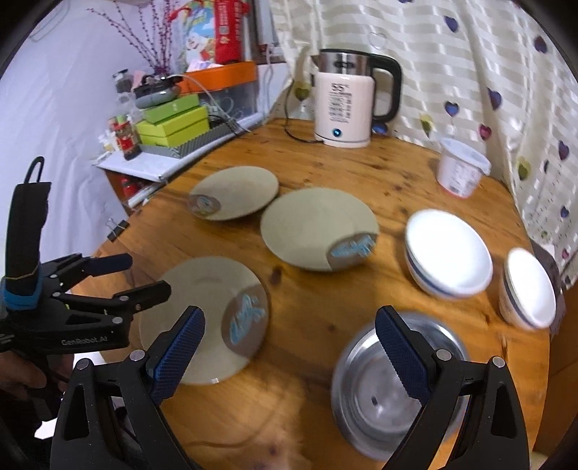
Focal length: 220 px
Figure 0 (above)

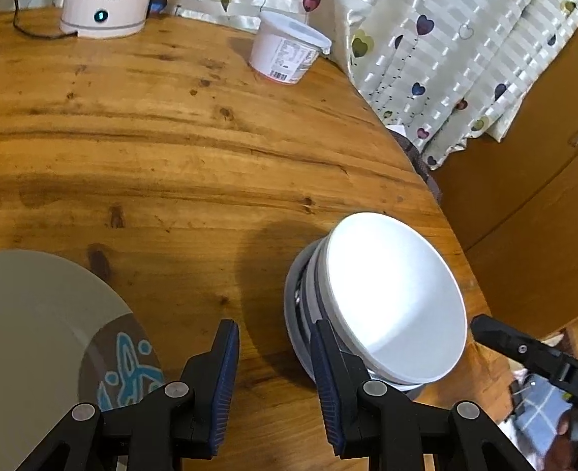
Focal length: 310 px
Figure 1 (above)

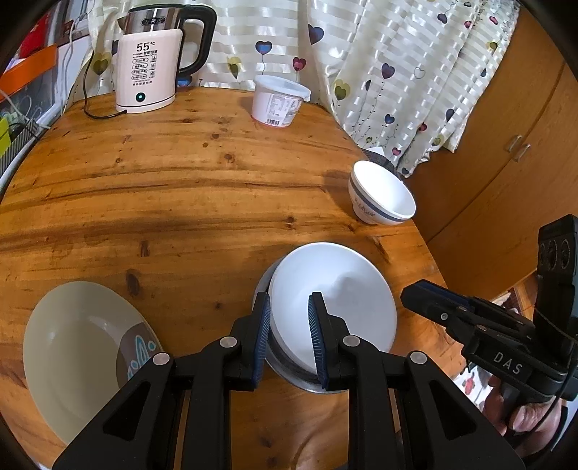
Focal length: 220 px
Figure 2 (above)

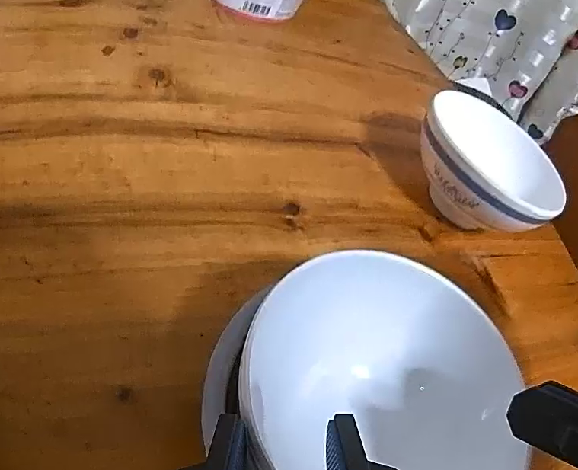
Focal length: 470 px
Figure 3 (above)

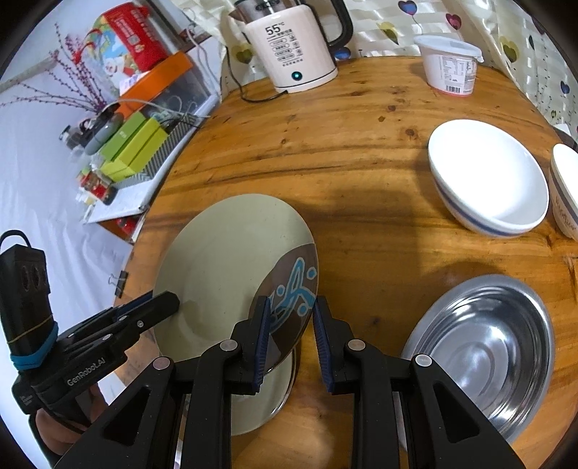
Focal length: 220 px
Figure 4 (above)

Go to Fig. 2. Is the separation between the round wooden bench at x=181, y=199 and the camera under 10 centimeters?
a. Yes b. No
b.
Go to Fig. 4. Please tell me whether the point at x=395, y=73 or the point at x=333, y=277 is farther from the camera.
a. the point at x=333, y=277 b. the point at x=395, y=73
b.
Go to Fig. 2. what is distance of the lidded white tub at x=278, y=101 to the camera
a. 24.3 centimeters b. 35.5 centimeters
b.
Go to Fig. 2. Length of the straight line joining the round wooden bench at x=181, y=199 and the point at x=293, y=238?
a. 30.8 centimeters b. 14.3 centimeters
b.
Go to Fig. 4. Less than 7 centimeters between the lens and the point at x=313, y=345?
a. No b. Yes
a.
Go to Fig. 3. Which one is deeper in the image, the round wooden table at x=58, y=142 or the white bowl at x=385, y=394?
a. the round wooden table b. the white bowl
a.
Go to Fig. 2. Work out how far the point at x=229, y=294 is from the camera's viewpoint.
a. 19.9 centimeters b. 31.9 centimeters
a.
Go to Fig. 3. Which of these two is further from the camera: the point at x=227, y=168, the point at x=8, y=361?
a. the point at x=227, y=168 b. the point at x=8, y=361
a.
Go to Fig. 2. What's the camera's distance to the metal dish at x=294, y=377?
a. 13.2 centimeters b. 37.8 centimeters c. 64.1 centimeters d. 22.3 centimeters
a.
